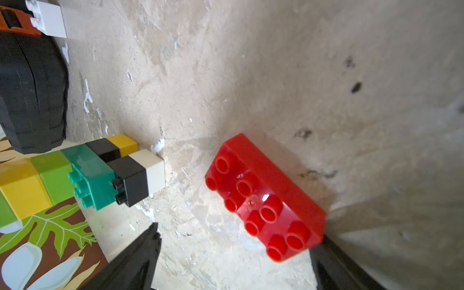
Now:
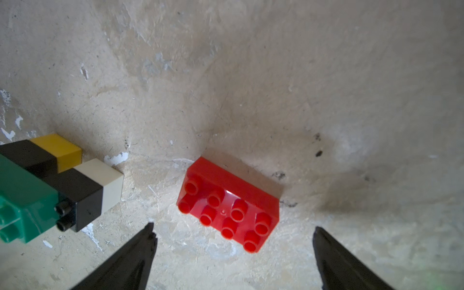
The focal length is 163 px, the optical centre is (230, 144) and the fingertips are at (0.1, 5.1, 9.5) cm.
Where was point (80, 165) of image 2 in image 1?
[133, 153]
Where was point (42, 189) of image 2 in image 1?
[104, 169]
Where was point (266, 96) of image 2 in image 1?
[268, 32]
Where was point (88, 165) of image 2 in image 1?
[138, 152]
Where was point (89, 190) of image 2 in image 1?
[134, 170]
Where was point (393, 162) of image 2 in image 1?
out of view
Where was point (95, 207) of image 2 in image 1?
[143, 188]
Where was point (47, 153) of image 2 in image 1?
[114, 145]
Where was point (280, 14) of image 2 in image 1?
out of view
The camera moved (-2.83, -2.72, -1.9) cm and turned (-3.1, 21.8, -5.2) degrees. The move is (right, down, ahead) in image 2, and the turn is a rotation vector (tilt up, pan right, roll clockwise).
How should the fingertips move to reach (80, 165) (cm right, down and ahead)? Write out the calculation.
Same point in image 1: (133, 153)
Lens distortion: small
Without the rotation = (133, 153) rotated by (3.1, -21.8, 5.2) degrees = (17, 130)
Disparity in x = 17 - 80 = -63 px
Pixels from centre = 17 - 230 = -213 px
Depth = (focal length · move right - pixels from centre · move ahead) / disparity = (163 · (-2.83) - (-213) · (-1.9)) / (-63) = (-461.29 - 404.7) / (-63) = -865.99 / (-63) = 13.7 cm
Right of the camera = (x - centre x) · depth / focal length = (80 - 230) · 13.7 / 163 = -12.6 cm
Down from the camera = (y - centre y) · depth / focal length = (165 - 144) · 13.7 / 163 = 1.8 cm
Offset = (right, down, depth) - fingertips = (-12.6, 1.8, 13.7) - (0.1, 5.1, 9.5) = (-12.7, -3.3, 4.2) cm
Between the fingers? no
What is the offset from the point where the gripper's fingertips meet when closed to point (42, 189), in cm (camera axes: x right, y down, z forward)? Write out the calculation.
Same point in image 1: (104, 169)
Lens distortion: small
Without the rotation = (104, 169) rotated by (3.1, -21.8, 5.2) degrees = (-48, 150)
Disparity in x = -48 - 42 = -90 px
Pixels from centre = -48 - 230 = -278 px
Depth = (focal length · move right - pixels from centre · move ahead) / disparity = (163 · (-2.83) - (-278) · (-1.9)) / (-90) = (-461.29 - 528.2) / (-90) = -989.49 / (-90) = 11.0 cm
Right of the camera ≈ -12.7 cm
Down from the camera ≈ 2.8 cm
Offset = (right, down, depth) - fingertips = (-12.7, 2.8, 11.0) - (0.1, 5.1, 9.5) = (-12.8, -2.3, 1.5) cm
Between the fingers? no
